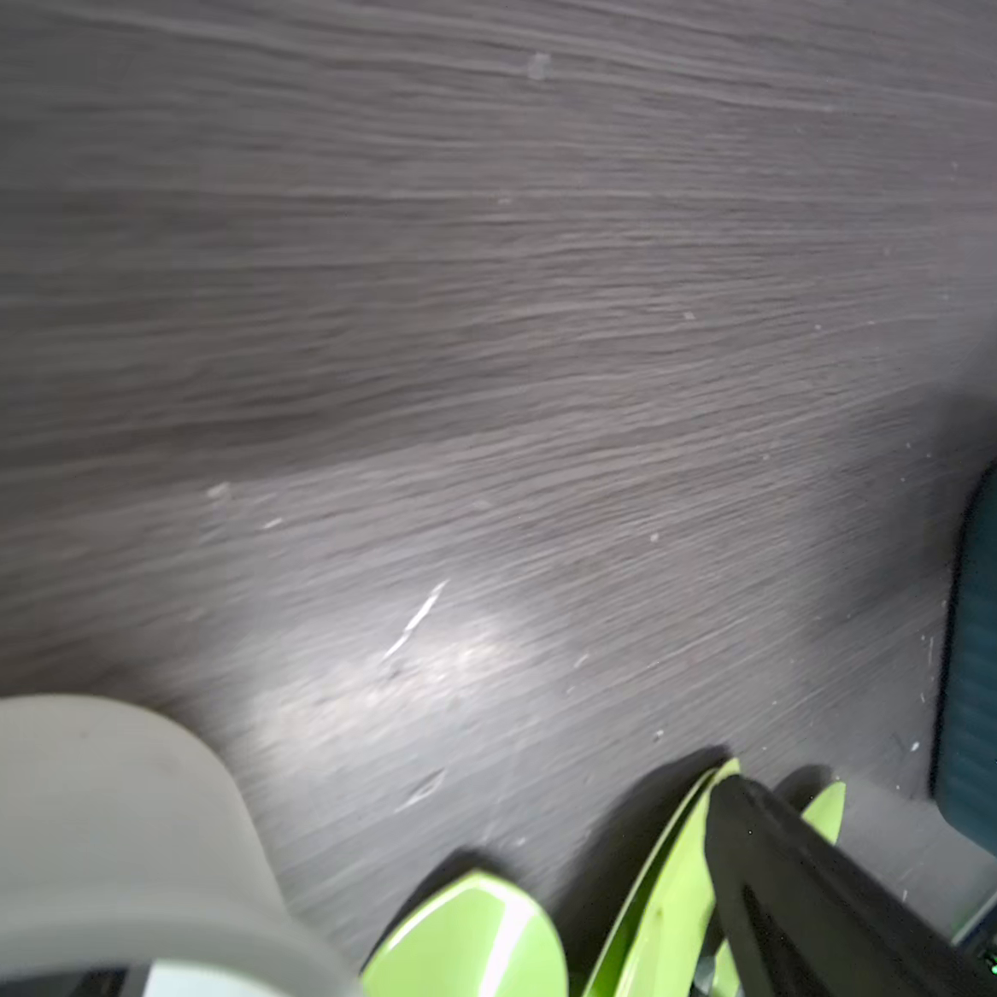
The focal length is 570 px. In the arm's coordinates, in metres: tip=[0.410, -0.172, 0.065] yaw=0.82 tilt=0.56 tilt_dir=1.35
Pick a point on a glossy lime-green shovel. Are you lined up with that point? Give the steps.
Glossy lime-green shovel: pixel (472, 963)
Where the gripper would land: (341, 691)
Error right in the picture ≈ 0.035 m
Error up in the picture ≈ -0.085 m
Picture right, in the arm's axes = (cos(yaw), sin(yaw)) = (cos(0.82), sin(0.82)) = (0.682, 0.731)
Picture up, in the arm's axes = (-sin(yaw), cos(yaw)) = (-0.731, 0.682)
Move = error right × picture right + error up × picture up = 0.035 × (0.682, 0.731) + (-0.085) × (-0.731, 0.682) = (0.086, -0.032) m
Goal = tip + move = (0.410, -0.172) + (0.086, -0.032) = (0.496, -0.204) m
Distance to move = √(0.086² + (-0.032)²) = 0.092 m
Lined up (within 0.02 m)? 0.092 ≥ 0.02, so no
